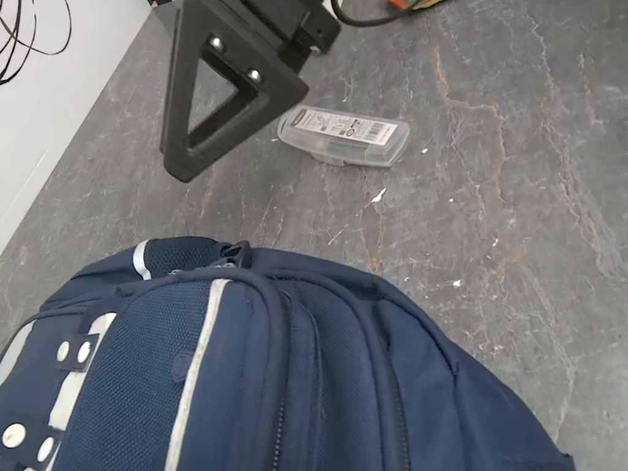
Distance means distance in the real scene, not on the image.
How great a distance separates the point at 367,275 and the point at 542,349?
0.379 ft

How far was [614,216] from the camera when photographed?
0.290 metres

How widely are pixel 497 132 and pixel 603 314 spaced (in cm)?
16.2

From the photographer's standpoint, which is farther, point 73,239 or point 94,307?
point 73,239

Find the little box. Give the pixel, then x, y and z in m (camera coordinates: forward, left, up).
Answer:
[343,135], at (0.393, -0.025, 0.084)

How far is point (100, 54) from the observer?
73.1 cm

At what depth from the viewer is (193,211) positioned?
0.445 metres

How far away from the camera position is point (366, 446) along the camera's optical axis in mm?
178

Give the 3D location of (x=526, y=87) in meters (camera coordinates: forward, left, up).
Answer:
(0.376, -0.177, 0.113)

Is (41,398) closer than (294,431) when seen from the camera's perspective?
No

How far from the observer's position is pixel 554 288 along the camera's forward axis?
277 millimetres

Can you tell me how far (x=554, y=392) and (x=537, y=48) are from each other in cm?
28.7

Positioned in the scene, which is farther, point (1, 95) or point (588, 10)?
point (1, 95)

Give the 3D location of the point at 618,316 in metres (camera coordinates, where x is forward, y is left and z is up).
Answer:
(0.255, -0.181, -0.047)

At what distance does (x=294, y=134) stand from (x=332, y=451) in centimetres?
31.0

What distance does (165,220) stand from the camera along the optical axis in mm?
454

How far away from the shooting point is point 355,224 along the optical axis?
1.181 feet

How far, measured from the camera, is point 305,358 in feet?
0.641
